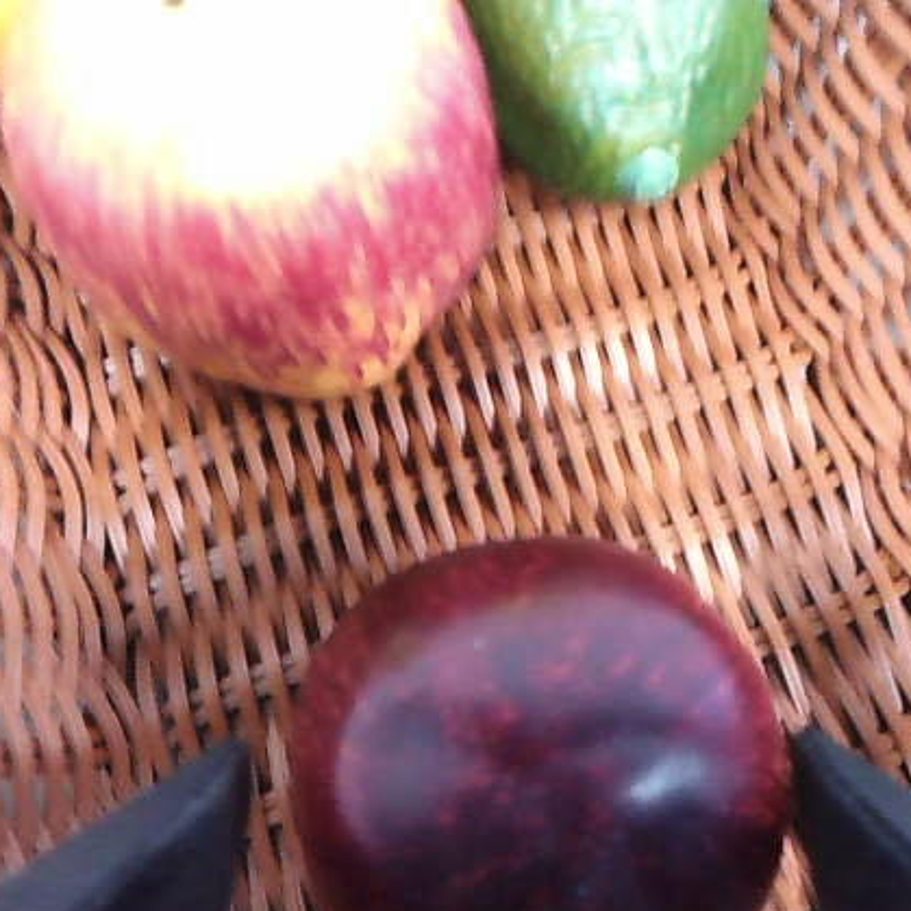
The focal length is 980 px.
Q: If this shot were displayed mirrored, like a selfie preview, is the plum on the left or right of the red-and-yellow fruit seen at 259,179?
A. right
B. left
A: B. left
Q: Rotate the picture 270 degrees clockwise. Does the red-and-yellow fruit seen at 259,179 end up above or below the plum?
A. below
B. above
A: A. below
